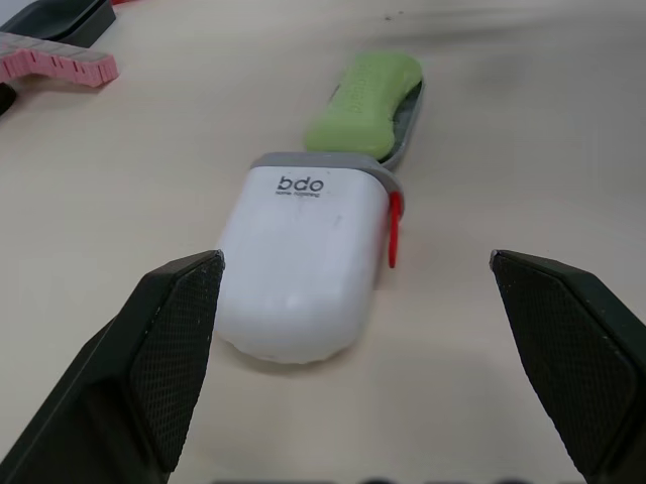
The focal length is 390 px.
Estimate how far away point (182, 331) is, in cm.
7.5
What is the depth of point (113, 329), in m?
0.063
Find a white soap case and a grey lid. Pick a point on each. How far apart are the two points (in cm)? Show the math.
White soap case: pixel (301, 242), depth ≈ 15.3 cm
Grey lid: pixel (359, 161), depth ≈ 17.3 cm
Difference in the image plane ≈ 4.3 cm
Depth difference = 17.3 − 15.3 = 2.0 cm
Distance = √(difference in the image plane² + depth difference²) = √(4.3² + 2.0²) = 4.7 cm
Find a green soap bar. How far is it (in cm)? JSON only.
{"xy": [355, 123], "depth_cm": 20.4}
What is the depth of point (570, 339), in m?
0.071
